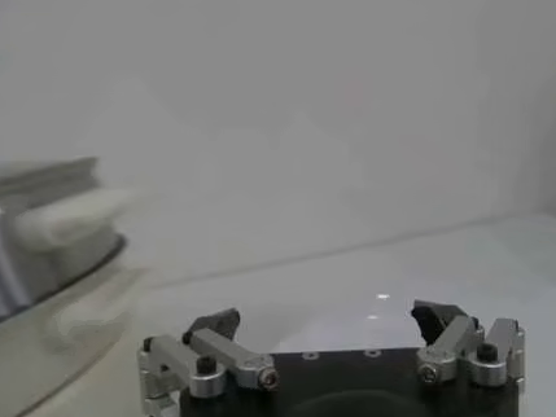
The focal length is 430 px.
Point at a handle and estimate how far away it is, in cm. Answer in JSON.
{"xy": [57, 224], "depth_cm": 24.1}
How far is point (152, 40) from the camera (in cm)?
60.4
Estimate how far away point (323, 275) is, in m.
0.592
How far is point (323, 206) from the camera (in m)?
0.655
